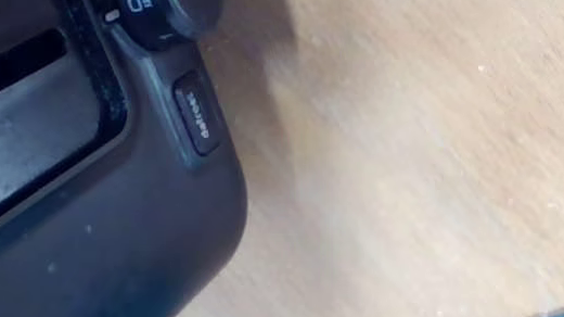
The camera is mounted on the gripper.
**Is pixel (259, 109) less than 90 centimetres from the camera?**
yes

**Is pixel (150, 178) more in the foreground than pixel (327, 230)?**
yes

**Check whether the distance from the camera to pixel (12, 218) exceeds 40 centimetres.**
no

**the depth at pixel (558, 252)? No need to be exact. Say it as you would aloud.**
thirty-three centimetres

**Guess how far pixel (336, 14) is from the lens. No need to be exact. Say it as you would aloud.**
thirty-four centimetres

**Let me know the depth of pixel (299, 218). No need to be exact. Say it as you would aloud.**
thirty-nine centimetres

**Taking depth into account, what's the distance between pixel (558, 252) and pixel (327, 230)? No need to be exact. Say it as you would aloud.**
ten centimetres

